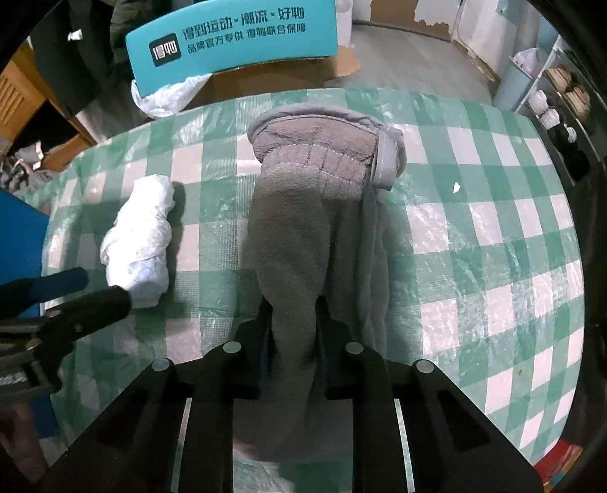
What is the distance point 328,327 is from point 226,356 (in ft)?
0.13

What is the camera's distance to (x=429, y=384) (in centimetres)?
5.3

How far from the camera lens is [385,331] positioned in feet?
0.44

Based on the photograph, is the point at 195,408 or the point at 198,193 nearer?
the point at 195,408

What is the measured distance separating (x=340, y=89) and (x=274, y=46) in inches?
8.55

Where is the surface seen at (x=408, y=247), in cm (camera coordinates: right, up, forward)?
(7.8, -0.1, 14.5)

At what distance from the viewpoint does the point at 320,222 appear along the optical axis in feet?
0.33

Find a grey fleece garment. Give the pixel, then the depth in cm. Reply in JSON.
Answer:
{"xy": [304, 228], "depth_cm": 9.7}

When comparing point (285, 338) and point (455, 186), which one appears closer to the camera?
point (285, 338)

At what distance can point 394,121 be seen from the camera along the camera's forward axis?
0.16 meters

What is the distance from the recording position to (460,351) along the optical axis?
121 mm

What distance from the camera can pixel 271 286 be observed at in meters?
0.10

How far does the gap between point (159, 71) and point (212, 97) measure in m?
0.12

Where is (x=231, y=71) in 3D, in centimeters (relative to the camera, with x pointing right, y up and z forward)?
(-10.2, 28.4, 29.5)

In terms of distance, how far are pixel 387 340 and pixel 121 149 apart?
28.7cm

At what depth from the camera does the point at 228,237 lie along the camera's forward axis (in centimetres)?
15.8

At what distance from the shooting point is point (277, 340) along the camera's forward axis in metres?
0.09

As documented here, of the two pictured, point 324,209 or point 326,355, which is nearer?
point 326,355
